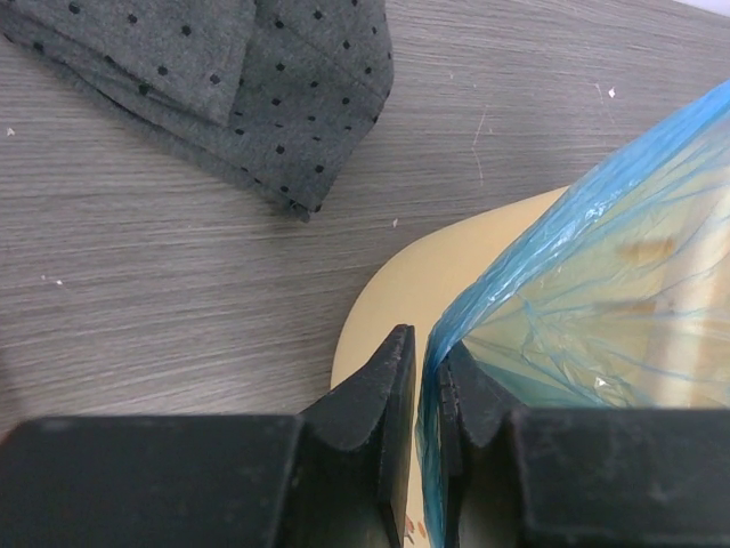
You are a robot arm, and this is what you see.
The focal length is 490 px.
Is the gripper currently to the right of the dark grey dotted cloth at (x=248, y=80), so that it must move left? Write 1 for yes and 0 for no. 1
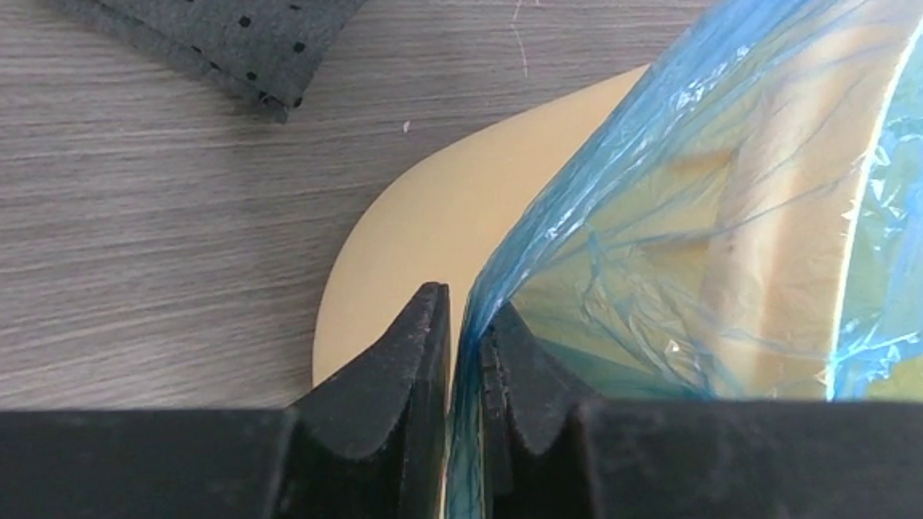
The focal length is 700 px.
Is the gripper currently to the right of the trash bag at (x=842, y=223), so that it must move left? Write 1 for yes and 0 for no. 0
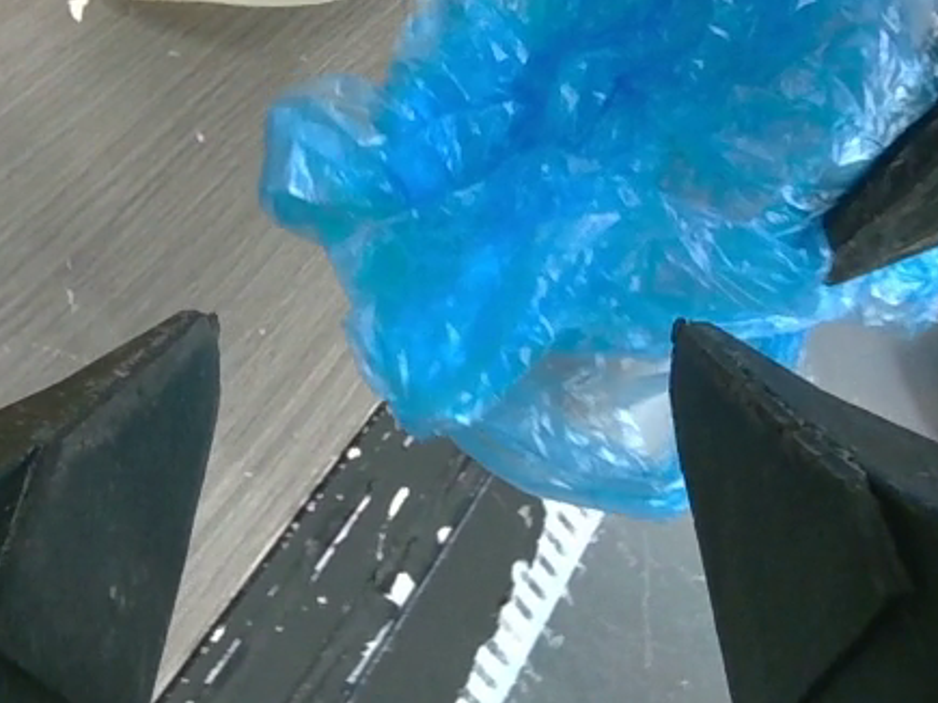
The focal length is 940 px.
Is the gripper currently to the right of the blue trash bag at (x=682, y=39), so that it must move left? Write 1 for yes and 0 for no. 0
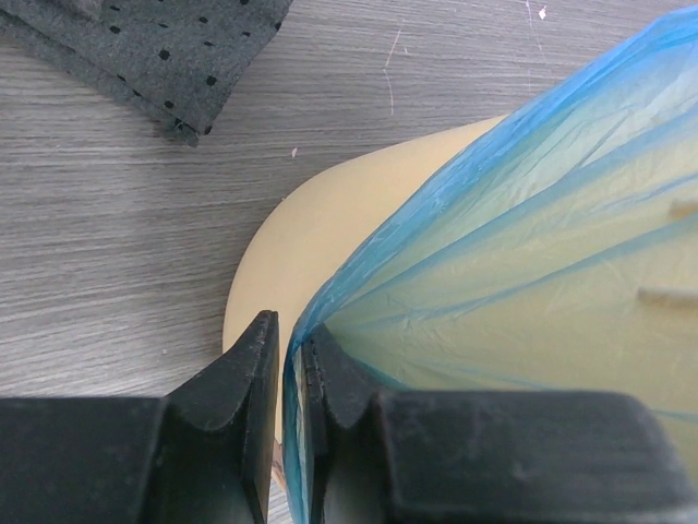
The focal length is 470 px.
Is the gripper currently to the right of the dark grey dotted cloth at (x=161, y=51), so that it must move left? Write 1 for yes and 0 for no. 1
